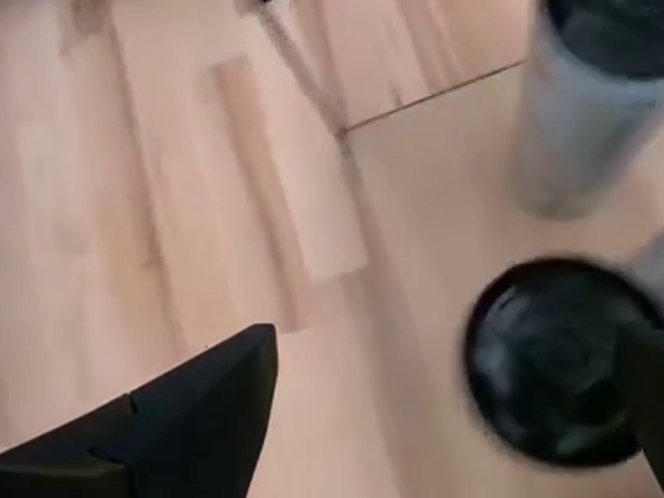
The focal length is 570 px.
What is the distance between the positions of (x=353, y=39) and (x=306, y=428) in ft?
0.86

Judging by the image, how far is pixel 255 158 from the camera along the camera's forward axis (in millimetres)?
397

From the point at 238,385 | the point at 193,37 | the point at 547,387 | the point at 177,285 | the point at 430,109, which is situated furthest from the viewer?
the point at 193,37

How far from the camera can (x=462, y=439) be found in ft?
1.07

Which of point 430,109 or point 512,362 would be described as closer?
point 512,362

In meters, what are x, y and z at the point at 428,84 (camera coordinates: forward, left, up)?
(0.373, -0.066, 0.110)

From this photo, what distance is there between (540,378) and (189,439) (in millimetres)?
93

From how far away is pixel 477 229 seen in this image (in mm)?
300

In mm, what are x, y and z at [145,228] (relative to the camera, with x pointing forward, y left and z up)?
(408, 126, 15)

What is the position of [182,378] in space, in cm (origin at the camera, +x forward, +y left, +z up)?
(8.3, 2.1, -1.8)

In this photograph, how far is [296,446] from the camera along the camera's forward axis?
35.1cm

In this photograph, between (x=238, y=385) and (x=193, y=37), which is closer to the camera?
(x=238, y=385)

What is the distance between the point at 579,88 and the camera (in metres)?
0.16

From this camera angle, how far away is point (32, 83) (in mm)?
459

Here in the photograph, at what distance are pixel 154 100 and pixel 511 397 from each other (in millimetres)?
367

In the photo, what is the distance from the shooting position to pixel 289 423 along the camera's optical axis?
35.5cm

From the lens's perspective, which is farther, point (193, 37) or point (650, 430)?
point (193, 37)

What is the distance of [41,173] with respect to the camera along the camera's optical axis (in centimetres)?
43.9

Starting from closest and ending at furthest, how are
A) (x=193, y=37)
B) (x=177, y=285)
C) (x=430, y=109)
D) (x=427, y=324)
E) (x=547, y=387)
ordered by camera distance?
(x=547, y=387) → (x=427, y=324) → (x=430, y=109) → (x=177, y=285) → (x=193, y=37)

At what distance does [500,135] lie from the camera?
0.31 meters

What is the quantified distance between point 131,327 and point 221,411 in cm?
33.5

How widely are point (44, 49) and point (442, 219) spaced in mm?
348

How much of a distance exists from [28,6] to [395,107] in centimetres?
31.2
